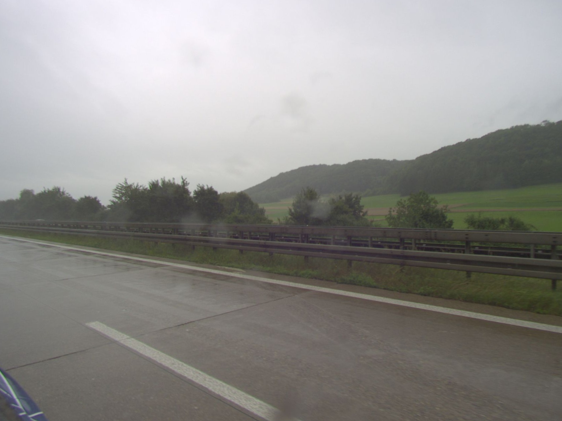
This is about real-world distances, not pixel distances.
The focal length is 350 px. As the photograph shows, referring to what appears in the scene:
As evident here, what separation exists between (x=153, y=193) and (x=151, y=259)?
52.0 metres

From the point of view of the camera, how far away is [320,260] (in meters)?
8.54

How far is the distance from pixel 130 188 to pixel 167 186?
10.8m

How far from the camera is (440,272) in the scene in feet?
21.8

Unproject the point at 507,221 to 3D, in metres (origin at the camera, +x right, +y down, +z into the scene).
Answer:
(18.62, 0.85, 28.69)

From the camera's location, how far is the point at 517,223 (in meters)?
26.7

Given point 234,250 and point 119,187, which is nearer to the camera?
point 234,250

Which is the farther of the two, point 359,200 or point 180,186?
point 359,200

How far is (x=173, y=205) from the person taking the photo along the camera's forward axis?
59.6 m

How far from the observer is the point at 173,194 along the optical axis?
58.3 metres

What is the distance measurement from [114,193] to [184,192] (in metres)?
19.8

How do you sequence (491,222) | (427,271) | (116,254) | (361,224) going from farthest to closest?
1. (361,224)
2. (491,222)
3. (116,254)
4. (427,271)

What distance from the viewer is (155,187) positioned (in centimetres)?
6167

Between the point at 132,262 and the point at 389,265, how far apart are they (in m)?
9.01

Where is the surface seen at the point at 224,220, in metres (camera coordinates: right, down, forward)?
(-8.32, 1.44, 52.10)

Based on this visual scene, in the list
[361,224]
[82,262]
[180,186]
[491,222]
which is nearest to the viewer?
[82,262]

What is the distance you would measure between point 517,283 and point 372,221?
2946cm

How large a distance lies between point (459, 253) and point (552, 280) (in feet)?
11.1

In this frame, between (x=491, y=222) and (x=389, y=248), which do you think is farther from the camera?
(x=491, y=222)

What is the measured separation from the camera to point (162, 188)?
60.8 metres

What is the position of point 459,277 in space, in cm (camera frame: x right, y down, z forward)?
(348, 126, 680)

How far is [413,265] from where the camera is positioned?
6991 millimetres

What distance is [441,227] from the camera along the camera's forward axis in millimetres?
31259
